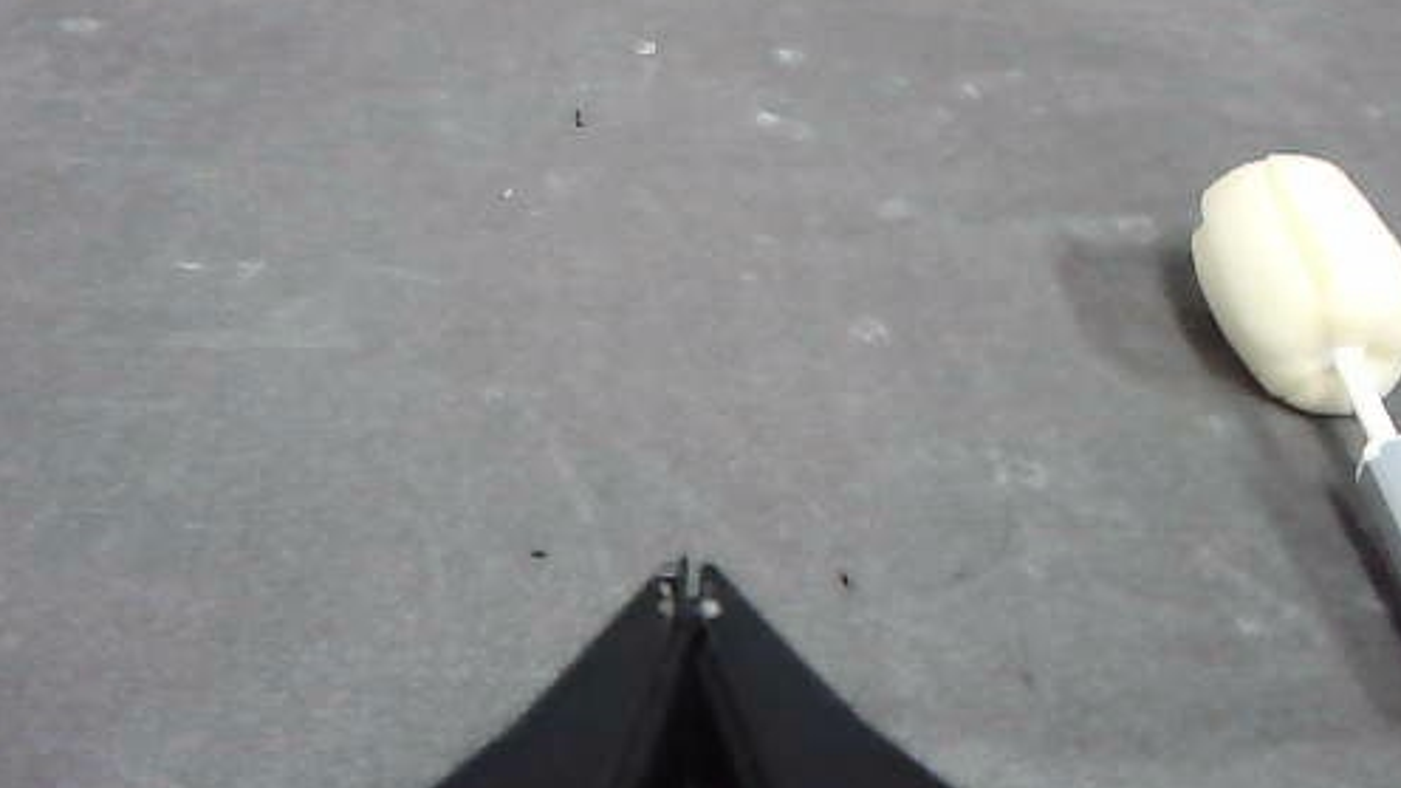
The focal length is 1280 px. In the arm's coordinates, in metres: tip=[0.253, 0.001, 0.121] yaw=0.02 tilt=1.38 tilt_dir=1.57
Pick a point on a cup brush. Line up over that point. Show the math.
Cup brush: at (1360, 391)
Spot straight below the gripper: below the picture
Offset right in the picture ≈ 0.186 m
Offset up in the picture ≈ 0.188 m
Picture right, in the arm's axes = (cos(yaw), sin(yaw)) = (cos(0.02), sin(0.02)) = (1.000, 0.020)
Picture up, in the arm's axes = (-sin(yaw), cos(yaw)) = (-0.020, 1.000)
Move = offset right * picture right + offset up * picture up = 0.186 * (1.000, 0.020) + 0.188 * (-0.020, 1.000) = (0.182, 0.192) m
Target = tip + move = (0.253, 0.001) + (0.182, 0.192) = (0.435, 0.193) m
Distance to move = sqrt(0.182^2 + 0.192^2) = 0.265 m
Lined up to begin with (within 0.02 m)? 0.265 >= 0.02, so no
